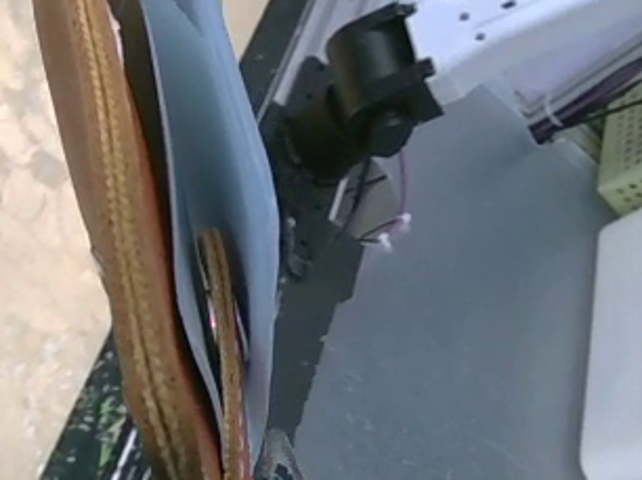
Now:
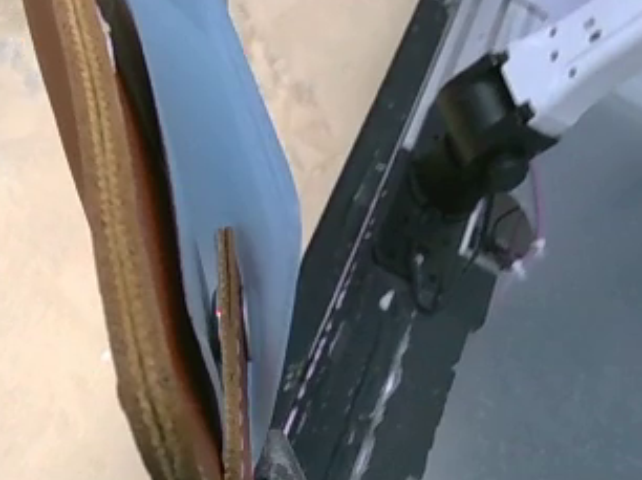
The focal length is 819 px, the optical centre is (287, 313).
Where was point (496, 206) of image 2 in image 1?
[369, 172]
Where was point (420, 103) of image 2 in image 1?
[291, 60]
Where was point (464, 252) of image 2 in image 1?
[334, 219]
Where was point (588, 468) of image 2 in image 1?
[447, 448]
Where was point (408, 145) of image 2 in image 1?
[279, 100]
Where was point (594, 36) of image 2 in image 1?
[508, 4]
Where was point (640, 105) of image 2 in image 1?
[493, 92]
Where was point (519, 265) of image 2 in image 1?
[385, 237]
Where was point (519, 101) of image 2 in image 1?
[419, 56]
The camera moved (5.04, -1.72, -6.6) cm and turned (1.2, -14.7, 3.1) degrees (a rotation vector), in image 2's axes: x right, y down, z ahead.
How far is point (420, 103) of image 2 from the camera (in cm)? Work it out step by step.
Same point in image 1: (291, 60)
Lens distortion: small
Without the rotation = (291, 60) rotated by (-1.2, 14.7, -3.1) degrees = (491, 65)
Disparity in x = 491 - 420 = 71 px
Pixels from centre = 491 - 287 = 204 px
Depth = (focal length * move right - pixels from centre * move ahead) / disparity = (819 * 5.04 - 204 * (-6.6)) / 71 = (4127.76 - (-1346.4)) / 71 = 5474.16 / 71 = 77.1 cm
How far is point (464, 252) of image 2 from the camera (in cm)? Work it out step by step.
Same point in image 1: (334, 219)
Lens distortion: small
Without the rotation = (334, 219) rotated by (-1.2, 14.7, -3.1) degrees = (547, 224)
Disparity in x = 547 - 464 = 83 px
Pixels from centre = 547 - 287 = 260 px
Depth = (focal length * move right - pixels from centre * move ahead) / disparity = (819 * 5.04 - 260 * (-6.6)) / 83 = (4127.76 - (-1716)) / 83 = 5843.76 / 83 = 70.4 cm
